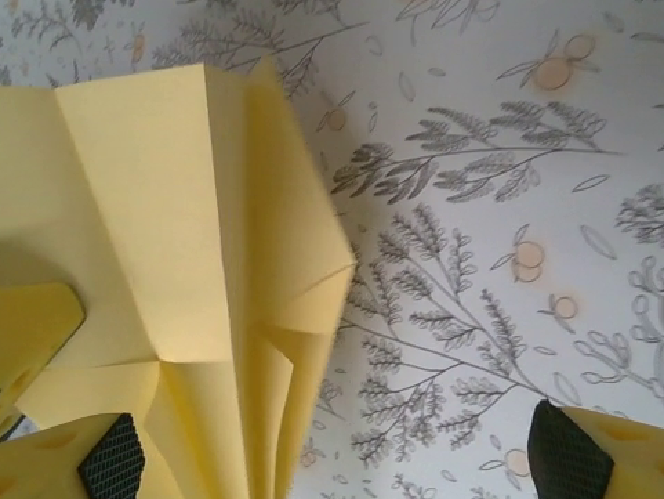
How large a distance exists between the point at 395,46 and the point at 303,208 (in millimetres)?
80

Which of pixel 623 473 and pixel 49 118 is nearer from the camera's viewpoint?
pixel 623 473

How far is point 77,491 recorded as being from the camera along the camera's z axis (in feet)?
0.244

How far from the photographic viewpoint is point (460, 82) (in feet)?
0.641

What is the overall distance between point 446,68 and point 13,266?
6.91 inches

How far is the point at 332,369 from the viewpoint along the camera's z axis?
23.2 centimetres

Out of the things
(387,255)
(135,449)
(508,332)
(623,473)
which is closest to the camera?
(623,473)

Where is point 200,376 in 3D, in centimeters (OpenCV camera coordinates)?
(-4.3, 4.2, 17.8)

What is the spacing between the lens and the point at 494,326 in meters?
0.188

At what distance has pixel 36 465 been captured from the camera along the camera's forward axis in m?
0.072

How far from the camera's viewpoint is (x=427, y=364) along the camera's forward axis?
204 mm

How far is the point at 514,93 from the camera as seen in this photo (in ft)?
0.600

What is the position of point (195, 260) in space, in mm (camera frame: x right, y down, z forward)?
(-44, 3, 173)

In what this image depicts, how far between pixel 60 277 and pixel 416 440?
5.65 inches

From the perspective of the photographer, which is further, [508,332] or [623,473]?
[508,332]

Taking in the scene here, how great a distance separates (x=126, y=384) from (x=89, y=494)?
11.4 cm

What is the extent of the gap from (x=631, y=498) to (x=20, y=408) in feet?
0.651

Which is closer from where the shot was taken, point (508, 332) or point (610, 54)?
point (610, 54)

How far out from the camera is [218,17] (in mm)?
280

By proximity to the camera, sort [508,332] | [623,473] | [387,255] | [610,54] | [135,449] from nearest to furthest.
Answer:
1. [623,473]
2. [135,449]
3. [610,54]
4. [508,332]
5. [387,255]

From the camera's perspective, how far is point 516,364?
18.3cm

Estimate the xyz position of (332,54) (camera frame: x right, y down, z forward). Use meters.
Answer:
(0.000, -0.085, 0.232)

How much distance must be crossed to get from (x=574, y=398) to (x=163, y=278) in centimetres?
13.8
